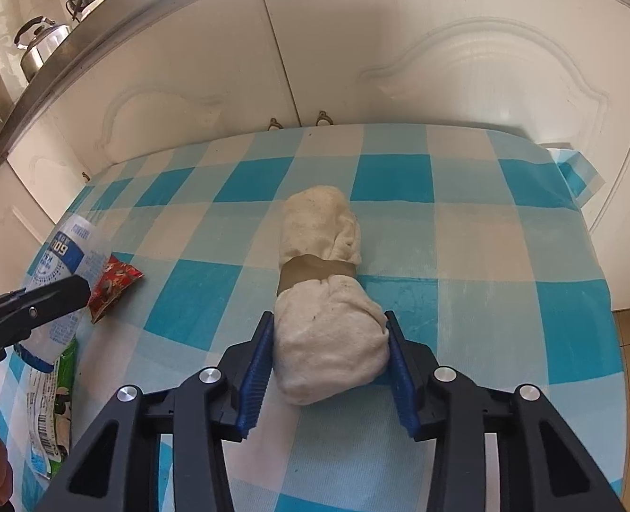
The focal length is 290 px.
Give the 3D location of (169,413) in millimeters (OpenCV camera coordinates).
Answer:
(-42, 45, 66)

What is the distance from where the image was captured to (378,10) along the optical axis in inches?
6.61

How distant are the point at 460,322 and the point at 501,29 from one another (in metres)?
0.23

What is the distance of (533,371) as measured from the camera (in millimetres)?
96

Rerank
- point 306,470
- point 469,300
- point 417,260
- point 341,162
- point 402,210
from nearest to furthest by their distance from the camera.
point 306,470 → point 469,300 → point 417,260 → point 402,210 → point 341,162

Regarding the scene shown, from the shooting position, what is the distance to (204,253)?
0.19m

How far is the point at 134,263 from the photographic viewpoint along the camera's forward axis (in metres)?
0.20

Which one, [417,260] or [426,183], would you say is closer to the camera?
[417,260]

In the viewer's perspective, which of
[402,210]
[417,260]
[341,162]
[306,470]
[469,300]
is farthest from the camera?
[341,162]

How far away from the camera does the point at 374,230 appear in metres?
0.17

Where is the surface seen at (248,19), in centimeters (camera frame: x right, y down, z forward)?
(-6.3, -20.8, 18.9)

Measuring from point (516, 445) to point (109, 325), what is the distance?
0.23 metres

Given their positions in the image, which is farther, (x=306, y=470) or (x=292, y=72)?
(x=292, y=72)

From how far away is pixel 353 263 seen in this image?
129mm

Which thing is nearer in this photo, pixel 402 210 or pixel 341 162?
pixel 402 210

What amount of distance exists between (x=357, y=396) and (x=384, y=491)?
4.5cm

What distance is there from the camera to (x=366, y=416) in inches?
4.22

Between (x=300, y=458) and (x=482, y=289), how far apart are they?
117 millimetres

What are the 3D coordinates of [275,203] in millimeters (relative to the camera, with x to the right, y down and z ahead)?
(-28, -37, 203)

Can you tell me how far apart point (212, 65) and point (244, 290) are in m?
0.23

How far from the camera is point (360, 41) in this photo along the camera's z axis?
19.5 centimetres

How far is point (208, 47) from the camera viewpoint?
21.5 centimetres

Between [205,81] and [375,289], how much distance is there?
0.27 metres
